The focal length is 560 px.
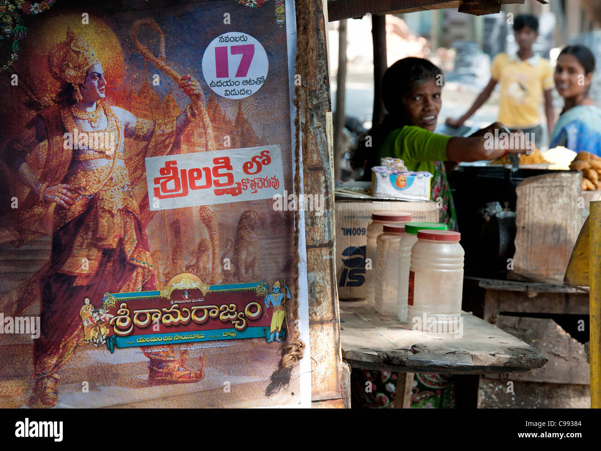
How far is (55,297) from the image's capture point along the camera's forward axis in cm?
157

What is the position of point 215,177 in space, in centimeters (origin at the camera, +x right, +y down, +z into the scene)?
(-24, -13, 159)

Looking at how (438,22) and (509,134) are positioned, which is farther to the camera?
(438,22)

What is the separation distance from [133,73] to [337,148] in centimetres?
469

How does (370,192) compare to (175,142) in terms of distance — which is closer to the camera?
(175,142)

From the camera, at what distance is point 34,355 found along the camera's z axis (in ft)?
5.11

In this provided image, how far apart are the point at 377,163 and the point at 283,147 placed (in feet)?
4.88

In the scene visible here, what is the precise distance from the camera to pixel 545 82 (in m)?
5.63

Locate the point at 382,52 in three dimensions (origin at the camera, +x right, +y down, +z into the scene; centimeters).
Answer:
(54, -113, 368)

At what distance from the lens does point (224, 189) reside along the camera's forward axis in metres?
1.59

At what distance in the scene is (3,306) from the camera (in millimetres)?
1560

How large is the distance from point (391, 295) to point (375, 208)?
1.47ft

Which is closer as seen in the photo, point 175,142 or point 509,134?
point 175,142

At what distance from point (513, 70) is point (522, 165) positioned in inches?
112

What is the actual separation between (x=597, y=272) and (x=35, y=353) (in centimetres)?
165

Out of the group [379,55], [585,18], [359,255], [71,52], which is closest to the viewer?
[71,52]

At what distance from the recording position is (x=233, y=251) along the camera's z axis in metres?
1.61

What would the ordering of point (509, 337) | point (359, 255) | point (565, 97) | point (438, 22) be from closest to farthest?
point (509, 337)
point (359, 255)
point (565, 97)
point (438, 22)

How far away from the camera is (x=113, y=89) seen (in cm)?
157

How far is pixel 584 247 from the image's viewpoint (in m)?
1.81

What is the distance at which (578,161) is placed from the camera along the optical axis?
3.13m

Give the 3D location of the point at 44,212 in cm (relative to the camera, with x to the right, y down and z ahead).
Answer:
(-71, -4, 156)

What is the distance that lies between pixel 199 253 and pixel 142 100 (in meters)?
0.46
